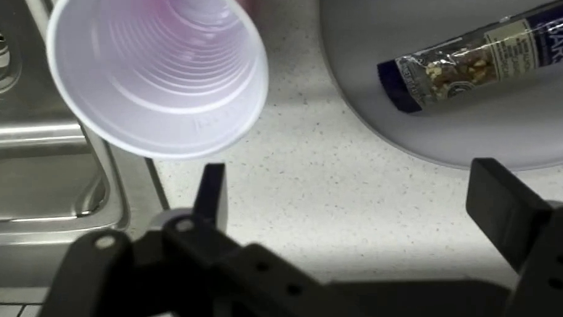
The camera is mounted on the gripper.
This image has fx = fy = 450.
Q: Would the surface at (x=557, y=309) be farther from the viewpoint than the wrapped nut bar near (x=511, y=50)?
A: No.
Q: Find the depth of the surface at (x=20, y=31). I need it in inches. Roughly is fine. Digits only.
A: 17
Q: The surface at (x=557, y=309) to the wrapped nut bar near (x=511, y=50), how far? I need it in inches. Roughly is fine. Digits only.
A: 9
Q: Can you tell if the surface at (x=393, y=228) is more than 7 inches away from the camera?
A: Yes.
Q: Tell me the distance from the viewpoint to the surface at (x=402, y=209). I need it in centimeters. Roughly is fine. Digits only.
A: 39
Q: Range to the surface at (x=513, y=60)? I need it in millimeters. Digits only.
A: 274
